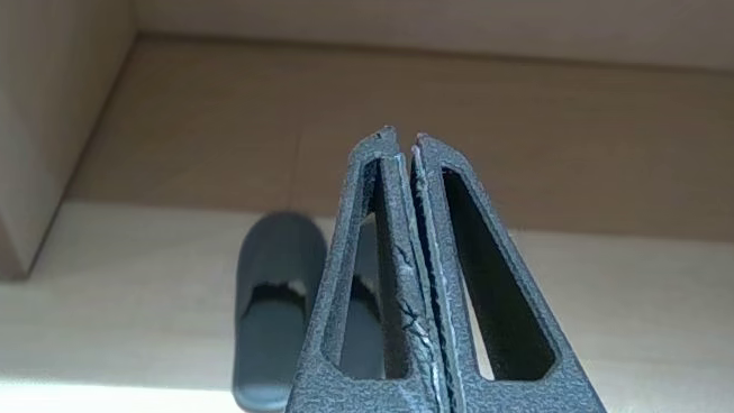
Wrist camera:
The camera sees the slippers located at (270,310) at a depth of 0.844 meters.
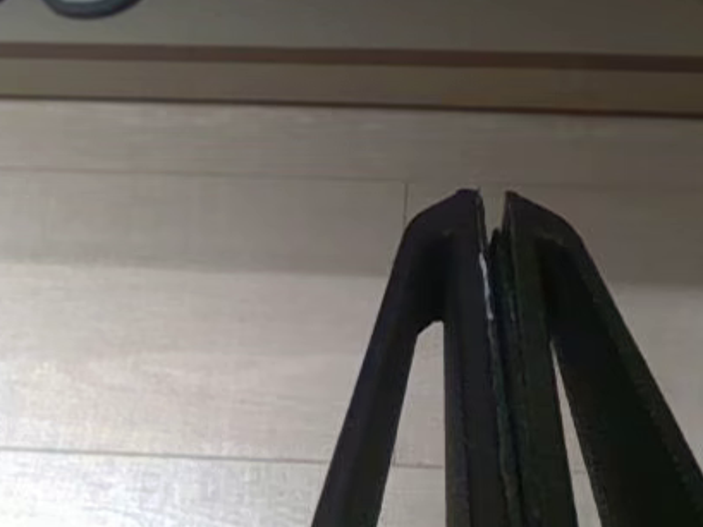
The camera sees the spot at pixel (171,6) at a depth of 0.740 meters.
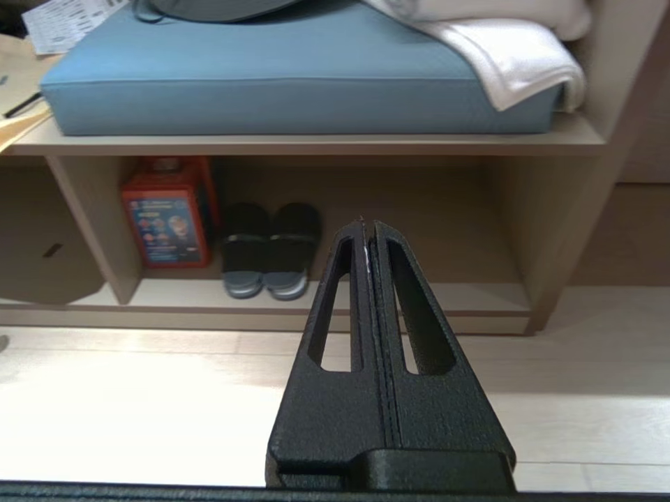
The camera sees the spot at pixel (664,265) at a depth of 1.027 meters.
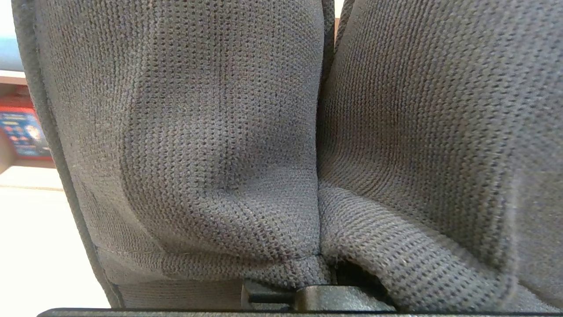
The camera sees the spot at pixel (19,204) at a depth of 0.851 meters.
